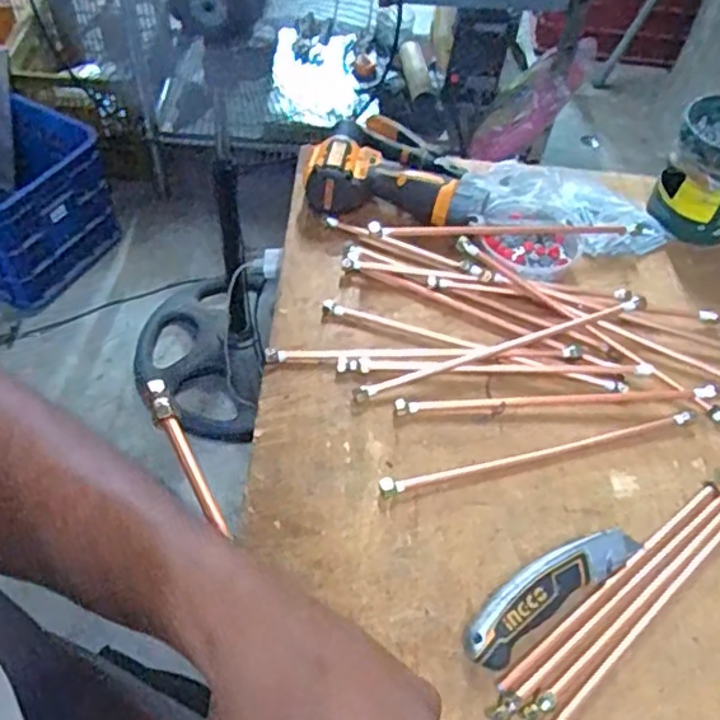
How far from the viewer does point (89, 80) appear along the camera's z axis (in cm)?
176.5

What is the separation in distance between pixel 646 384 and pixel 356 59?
1.58 m

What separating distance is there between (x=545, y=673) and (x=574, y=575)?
0.261ft

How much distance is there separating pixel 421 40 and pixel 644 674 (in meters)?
1.98

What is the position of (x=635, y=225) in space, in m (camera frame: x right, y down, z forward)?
(0.308, -0.150, 0.792)

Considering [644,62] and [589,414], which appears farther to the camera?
[644,62]

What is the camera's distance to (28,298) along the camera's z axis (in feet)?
5.61

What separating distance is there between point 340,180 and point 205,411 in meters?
0.91

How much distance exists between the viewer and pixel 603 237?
2.595ft

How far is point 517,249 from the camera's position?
0.78m

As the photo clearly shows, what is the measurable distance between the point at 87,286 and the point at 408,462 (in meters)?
1.39

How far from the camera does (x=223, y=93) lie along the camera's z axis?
1885mm

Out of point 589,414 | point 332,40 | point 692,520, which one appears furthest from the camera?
point 332,40

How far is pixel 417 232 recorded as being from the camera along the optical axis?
74.4cm

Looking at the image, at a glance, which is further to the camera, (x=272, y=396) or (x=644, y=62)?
(x=644, y=62)

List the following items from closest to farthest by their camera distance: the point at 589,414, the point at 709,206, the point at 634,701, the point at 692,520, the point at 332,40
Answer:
the point at 634,701 < the point at 692,520 < the point at 589,414 < the point at 709,206 < the point at 332,40

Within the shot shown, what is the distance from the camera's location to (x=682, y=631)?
0.55 m

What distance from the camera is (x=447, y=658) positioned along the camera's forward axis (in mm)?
530

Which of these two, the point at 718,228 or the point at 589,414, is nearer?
the point at 589,414

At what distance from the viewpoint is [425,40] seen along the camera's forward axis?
2.11 m

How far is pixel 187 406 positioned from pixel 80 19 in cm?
128.4

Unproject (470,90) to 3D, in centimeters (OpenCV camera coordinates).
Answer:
(29.3, -71.7, 188.3)

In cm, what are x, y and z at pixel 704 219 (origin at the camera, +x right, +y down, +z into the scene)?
(38.5, -15.7, 79.1)
